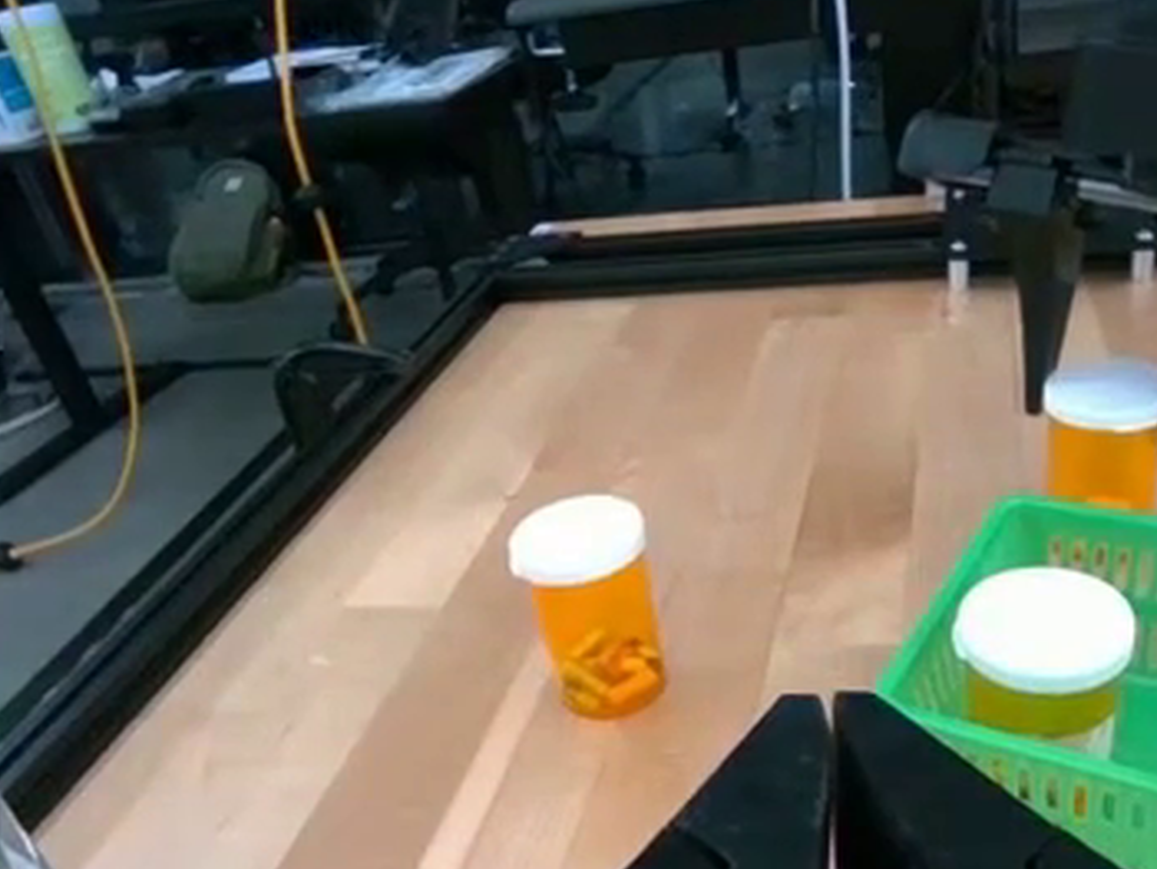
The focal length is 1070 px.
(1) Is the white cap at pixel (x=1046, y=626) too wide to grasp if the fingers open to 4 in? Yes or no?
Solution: no
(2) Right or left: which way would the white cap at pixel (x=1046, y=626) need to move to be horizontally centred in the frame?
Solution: left
